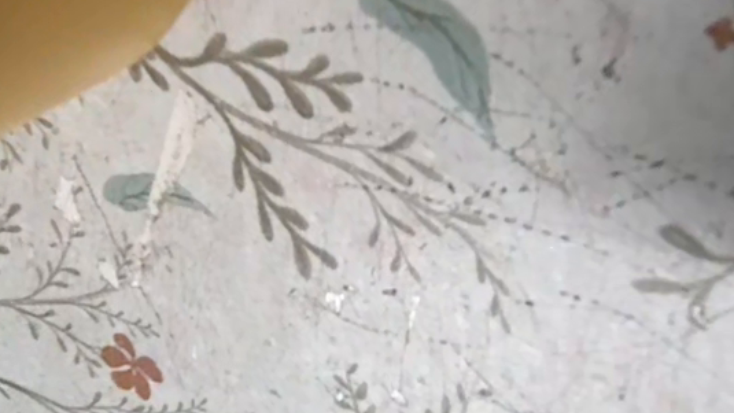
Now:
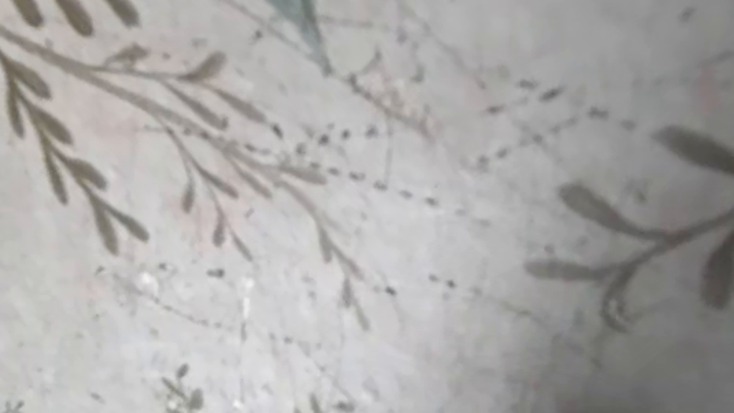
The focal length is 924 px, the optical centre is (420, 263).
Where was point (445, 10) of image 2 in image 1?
[584, 107]
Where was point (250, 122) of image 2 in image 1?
[430, 181]
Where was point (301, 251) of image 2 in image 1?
[461, 274]
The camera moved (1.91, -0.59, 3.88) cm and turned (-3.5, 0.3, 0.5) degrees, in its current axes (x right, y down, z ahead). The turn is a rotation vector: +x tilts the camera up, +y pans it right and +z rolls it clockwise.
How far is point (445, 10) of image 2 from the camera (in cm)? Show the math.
Same point in image 1: (584, 107)
Lens distortion: small, but non-square pixels can throw off triangulation
Estimated depth ≈ 8.4 cm
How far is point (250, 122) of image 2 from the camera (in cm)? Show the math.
Same point in image 1: (430, 181)
Lens distortion: small, but non-square pixels can throw off triangulation
Estimated depth ≈ 10.0 cm
